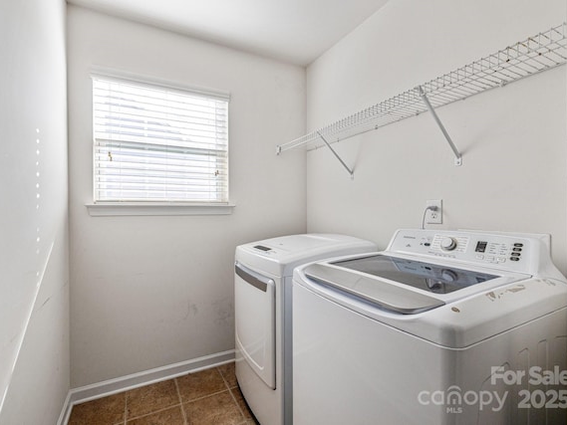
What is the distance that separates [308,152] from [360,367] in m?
1.97

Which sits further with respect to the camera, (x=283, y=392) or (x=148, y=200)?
(x=148, y=200)

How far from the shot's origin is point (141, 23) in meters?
1.87

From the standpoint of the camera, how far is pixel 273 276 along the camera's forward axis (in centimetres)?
136

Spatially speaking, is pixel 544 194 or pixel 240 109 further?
pixel 240 109

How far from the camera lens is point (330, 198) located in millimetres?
2254

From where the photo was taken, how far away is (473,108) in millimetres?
1295

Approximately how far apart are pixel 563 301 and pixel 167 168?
212cm

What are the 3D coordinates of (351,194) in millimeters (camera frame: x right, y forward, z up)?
(494, 2027, 133)

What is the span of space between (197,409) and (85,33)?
2.48 m

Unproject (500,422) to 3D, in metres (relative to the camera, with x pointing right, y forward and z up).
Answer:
(0.53, 0.69, -0.52)

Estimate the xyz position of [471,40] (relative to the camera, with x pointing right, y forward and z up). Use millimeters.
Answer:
(872, 1299, 801)

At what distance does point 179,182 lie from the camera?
6.65ft

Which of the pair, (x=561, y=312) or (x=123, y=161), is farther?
(x=123, y=161)

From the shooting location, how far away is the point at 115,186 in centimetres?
182

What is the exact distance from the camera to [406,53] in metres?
1.61

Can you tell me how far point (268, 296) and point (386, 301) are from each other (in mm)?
739

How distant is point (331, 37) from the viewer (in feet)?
6.86

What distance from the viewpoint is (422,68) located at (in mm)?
1522

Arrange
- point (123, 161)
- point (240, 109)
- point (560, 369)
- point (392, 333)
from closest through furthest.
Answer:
point (392, 333)
point (560, 369)
point (123, 161)
point (240, 109)

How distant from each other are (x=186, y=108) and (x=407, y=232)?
1742 mm

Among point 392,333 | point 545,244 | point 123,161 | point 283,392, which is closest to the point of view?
point 392,333

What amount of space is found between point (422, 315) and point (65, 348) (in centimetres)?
200
